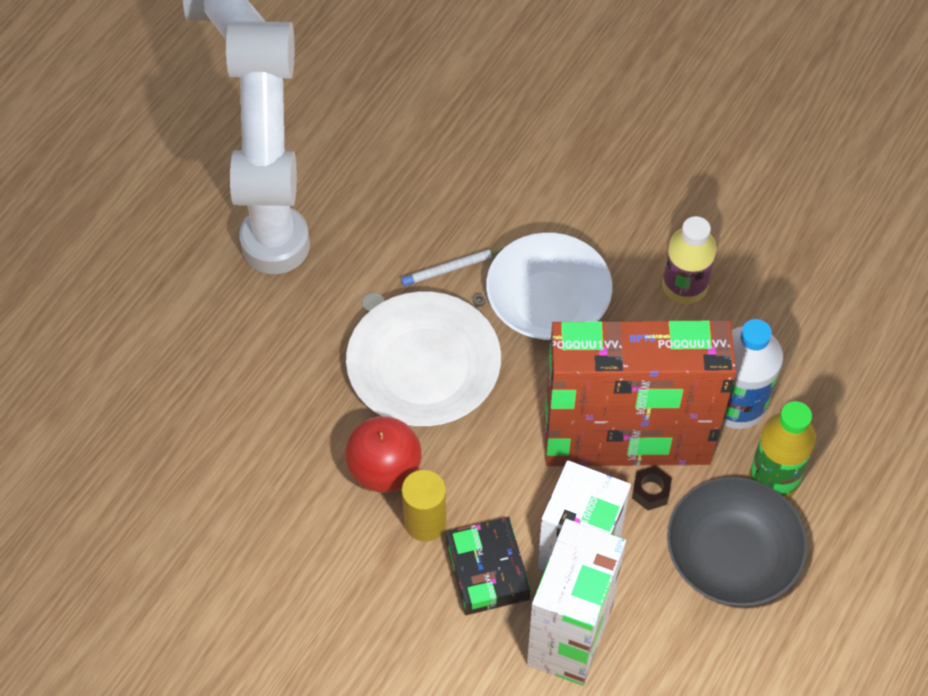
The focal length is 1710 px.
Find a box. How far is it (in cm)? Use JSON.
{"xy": [575, 602], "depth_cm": 159.2}
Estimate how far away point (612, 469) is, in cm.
184.9
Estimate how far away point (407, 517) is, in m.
1.778
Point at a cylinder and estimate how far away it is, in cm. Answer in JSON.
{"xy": [424, 505], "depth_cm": 173.9}
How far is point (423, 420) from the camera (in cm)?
185.9
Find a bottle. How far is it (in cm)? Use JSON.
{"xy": [752, 374], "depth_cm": 177.9}
